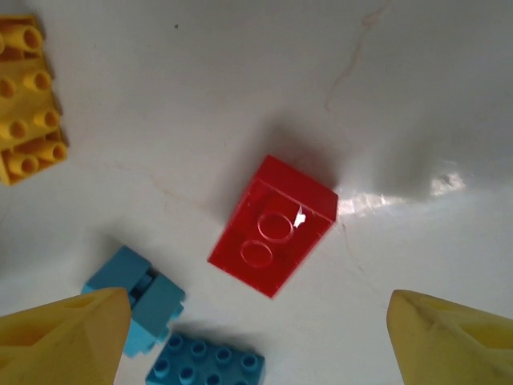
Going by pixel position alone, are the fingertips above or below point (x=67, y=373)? above
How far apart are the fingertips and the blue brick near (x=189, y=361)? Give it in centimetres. ~12.0cm
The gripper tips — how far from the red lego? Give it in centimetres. ~3.2cm
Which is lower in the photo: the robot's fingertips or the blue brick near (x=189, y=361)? the blue brick near (x=189, y=361)
